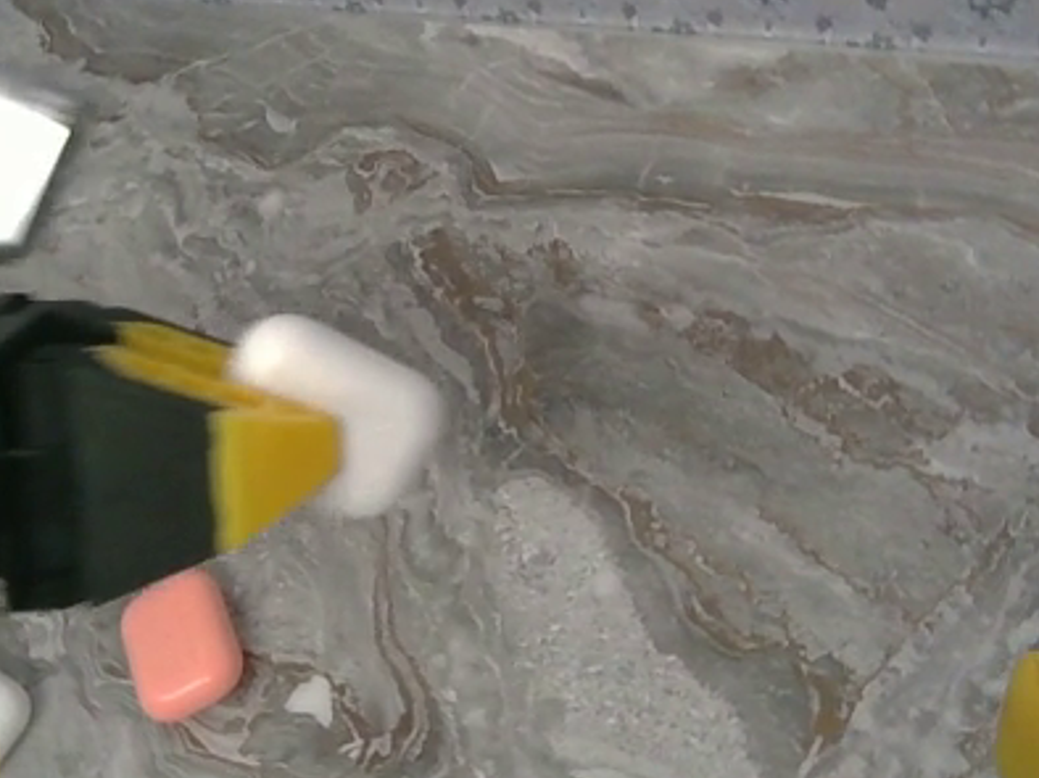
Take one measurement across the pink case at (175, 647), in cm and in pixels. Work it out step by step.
Actual span: about 4.5 cm
Opposite edges: (129, 664), (234, 627)
Span in the image = sqrt((234 - 129)^2 + (664 - 627)^2) = 111 px
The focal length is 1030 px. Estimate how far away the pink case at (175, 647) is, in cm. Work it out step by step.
Distance from the camera = focal length * actual span / span in the image = 1030 * 4.5 / 111 = 41.8 cm
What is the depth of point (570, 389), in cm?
47.4
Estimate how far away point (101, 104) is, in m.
0.688
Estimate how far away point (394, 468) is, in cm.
27.7
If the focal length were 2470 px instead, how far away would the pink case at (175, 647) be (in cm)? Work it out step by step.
Distance from the camera = focal length * actual span / span in the image = 2470 * 4.5 / 111 = 100.1 cm
